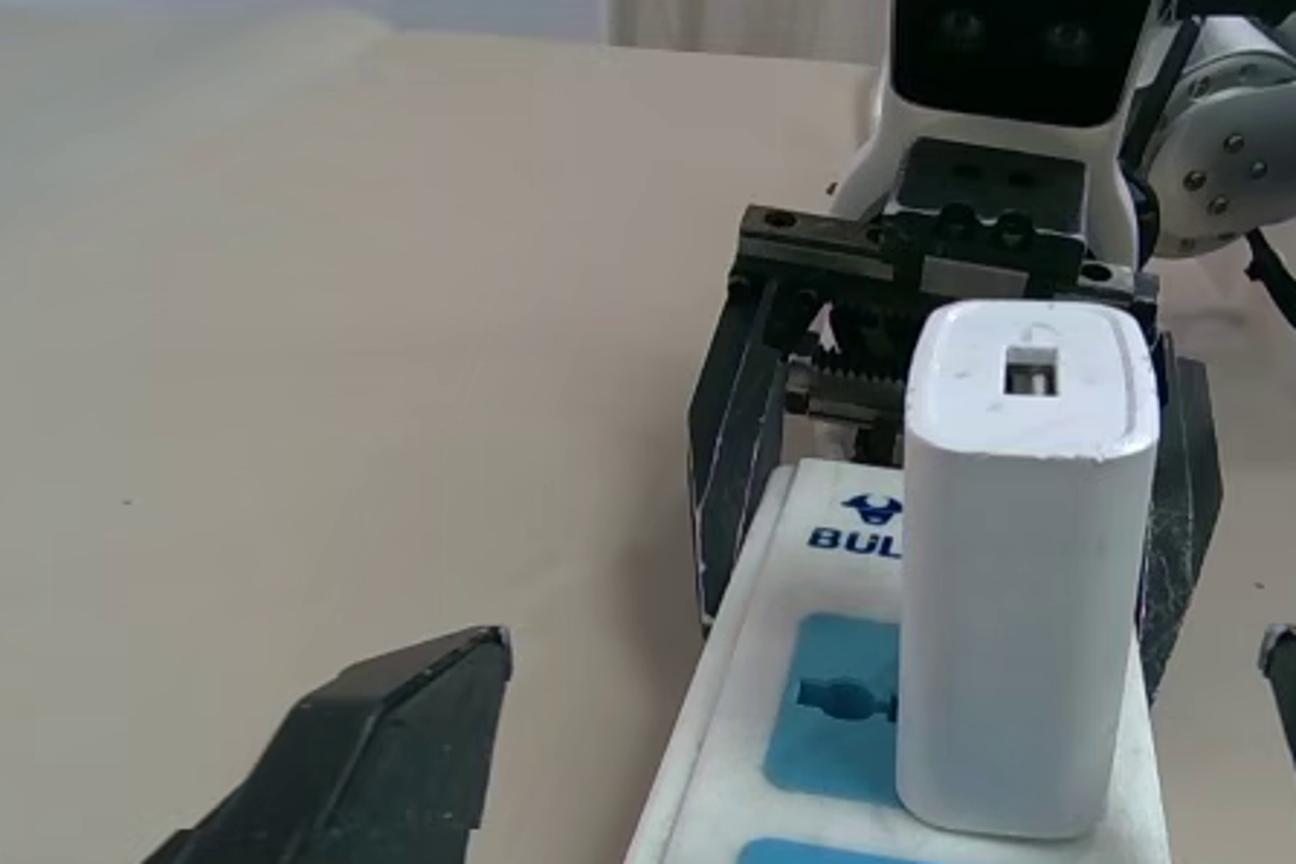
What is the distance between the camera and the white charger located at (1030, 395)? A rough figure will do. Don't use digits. Ten centimetres.
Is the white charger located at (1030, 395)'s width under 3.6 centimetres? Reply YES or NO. YES.
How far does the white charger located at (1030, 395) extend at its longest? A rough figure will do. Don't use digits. Five centimetres.
